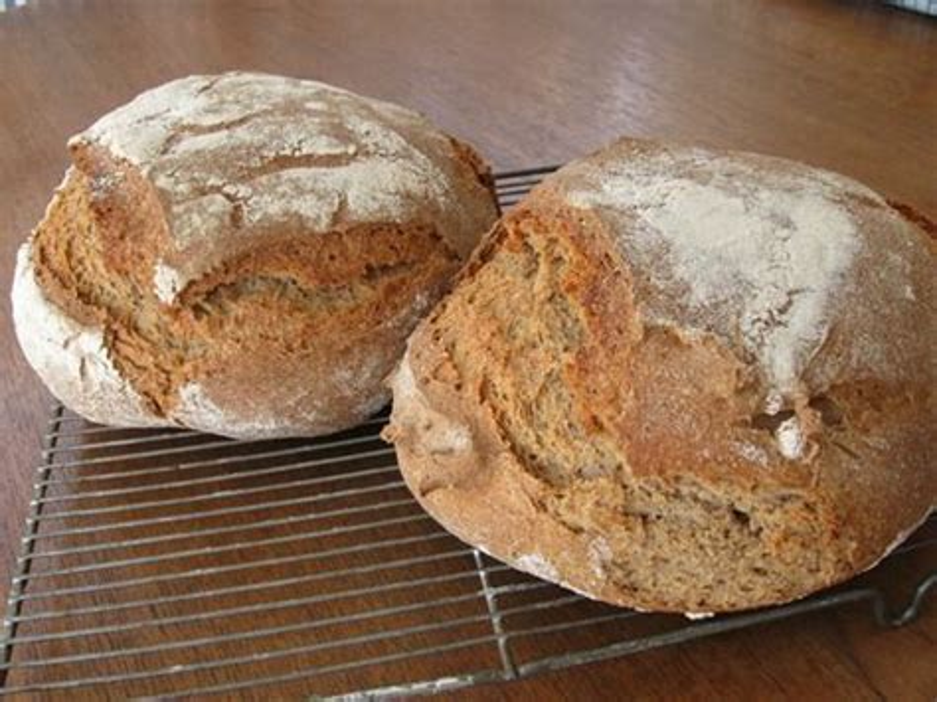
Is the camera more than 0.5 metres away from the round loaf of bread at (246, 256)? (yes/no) yes
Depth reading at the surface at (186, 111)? 0.843 metres
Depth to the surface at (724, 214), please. 0.745 metres
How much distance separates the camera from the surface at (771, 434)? 0.697 metres
